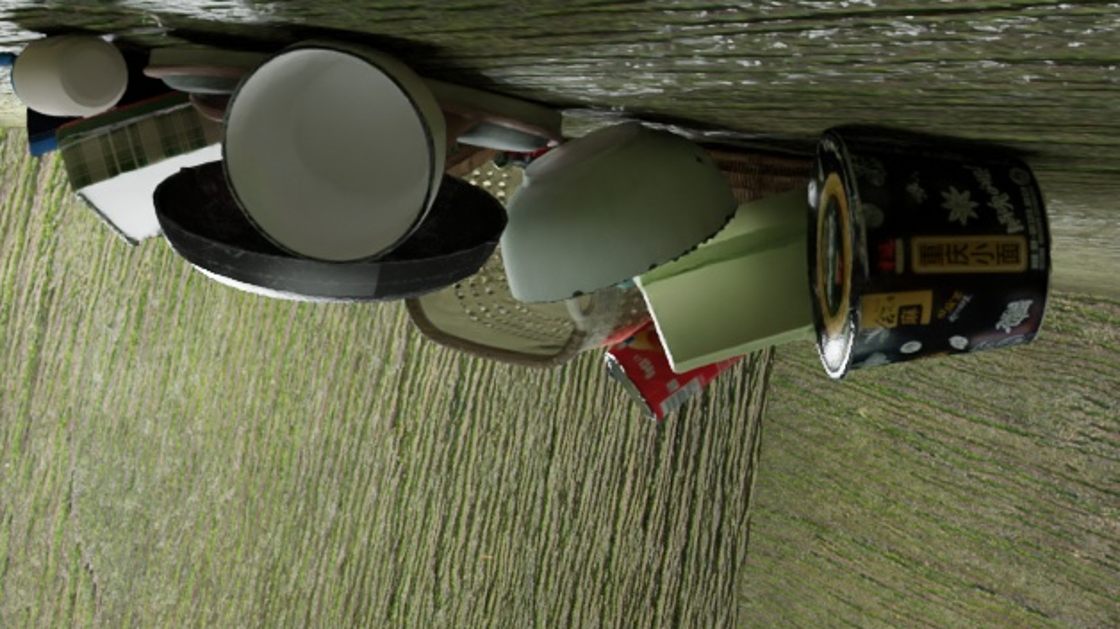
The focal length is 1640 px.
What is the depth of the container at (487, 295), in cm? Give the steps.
Endpoints: (465, 175), (620, 338)
True size ≈ 18.8 cm
Size in the image = √((620 - 465)² + (338 - 175)²) = 225 px
Depth = focal length × true size / size in the image = 1640 × 18.8 / 225 = 137.0 cm
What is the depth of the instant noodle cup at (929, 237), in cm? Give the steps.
Endpoints: (841, 128), (841, 379)
True size ≈ 14.0 cm
Size in the image = 379 - 128 = 251 px
Depth = focal length × true size / size in the image = 1640 × 14.0 / 251 = 91.5 cm
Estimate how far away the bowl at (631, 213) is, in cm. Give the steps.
Endpoints: (500, 256), (712, 159)
True size ≈ 14.6 cm
Size in the image = √((712 - 500)² + (256 - 159)²) = 233 px
Depth = focal length × true size / size in the image = 1640 × 14.6 / 233 = 102.8 cm
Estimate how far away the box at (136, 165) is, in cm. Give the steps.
Endpoints: (188, 95), (91, 208)
True size ≈ 10.2 cm
Size in the image = √((188 - 91)² + (208 - 95)²) = 149 px
Depth = focal length × true size / size in the image = 1640 × 10.2 / 149 = 112.3 cm
